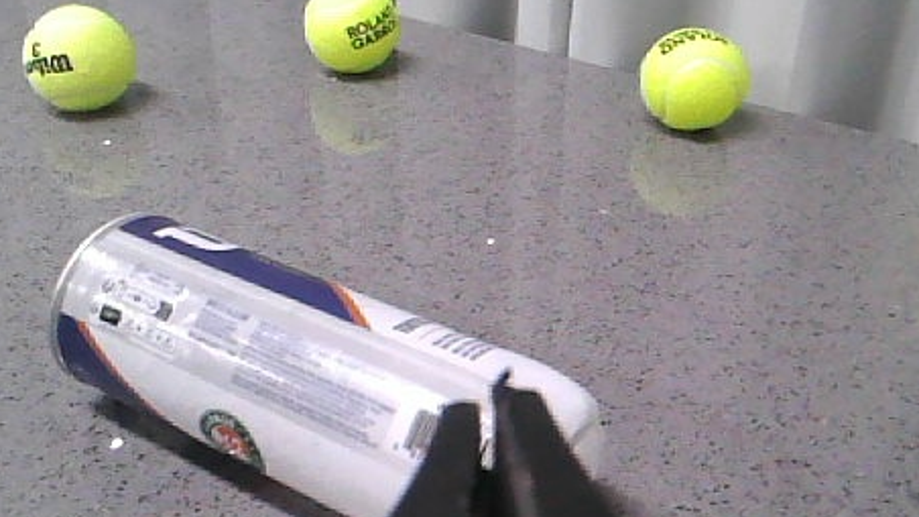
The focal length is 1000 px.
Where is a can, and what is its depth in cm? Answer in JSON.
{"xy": [289, 371], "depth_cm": 34.1}
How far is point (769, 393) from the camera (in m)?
0.438
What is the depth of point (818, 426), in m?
0.421
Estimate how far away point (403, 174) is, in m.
0.598
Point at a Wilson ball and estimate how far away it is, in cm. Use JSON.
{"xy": [78, 51], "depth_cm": 62.3}
